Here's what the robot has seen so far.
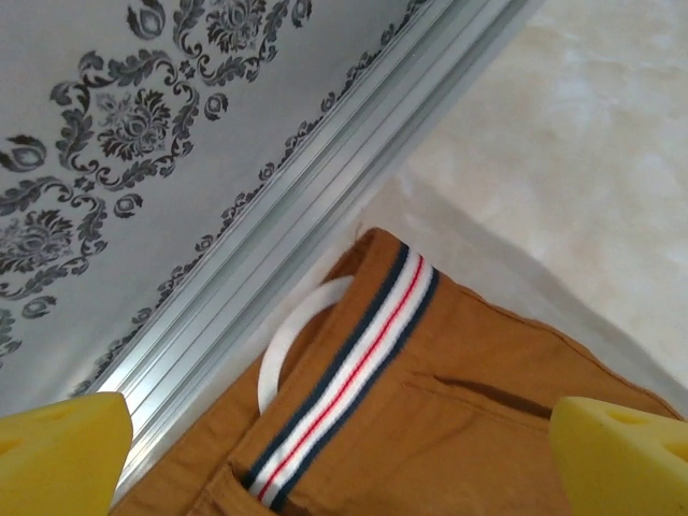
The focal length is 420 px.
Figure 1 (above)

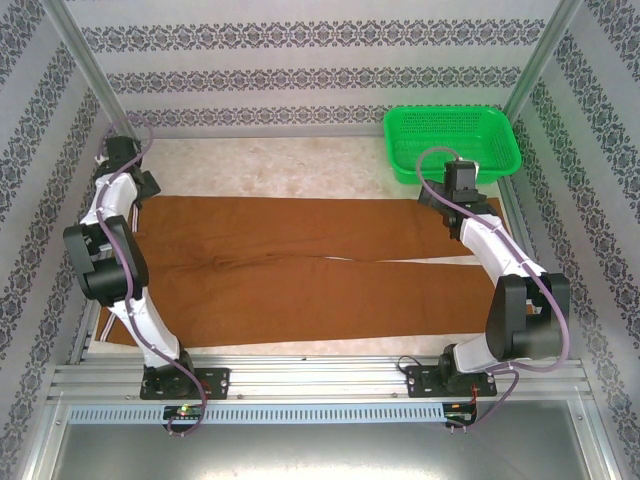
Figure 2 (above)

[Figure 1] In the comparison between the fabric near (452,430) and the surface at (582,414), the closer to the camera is the surface at (582,414).
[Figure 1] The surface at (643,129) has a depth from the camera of 0.202 metres.
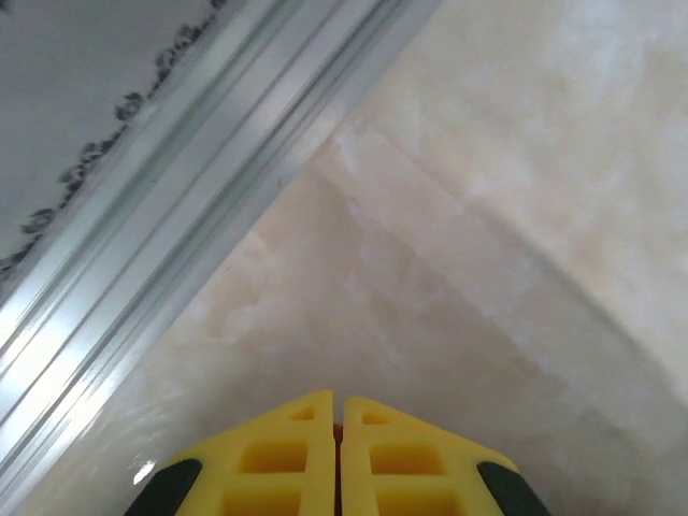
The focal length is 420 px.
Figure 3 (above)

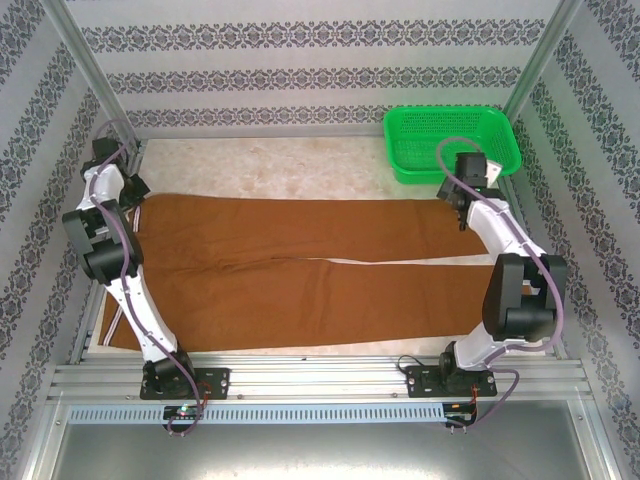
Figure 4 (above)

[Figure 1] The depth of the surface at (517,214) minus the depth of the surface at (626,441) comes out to 0.133 metres.
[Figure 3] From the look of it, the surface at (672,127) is 0.143 metres from the camera.
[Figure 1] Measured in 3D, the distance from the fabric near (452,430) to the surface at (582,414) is 0.090 metres.
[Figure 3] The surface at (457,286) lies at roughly 0.144 metres from the camera.
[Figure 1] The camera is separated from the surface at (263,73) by 0.202 metres.
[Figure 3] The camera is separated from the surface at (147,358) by 0.141 metres.
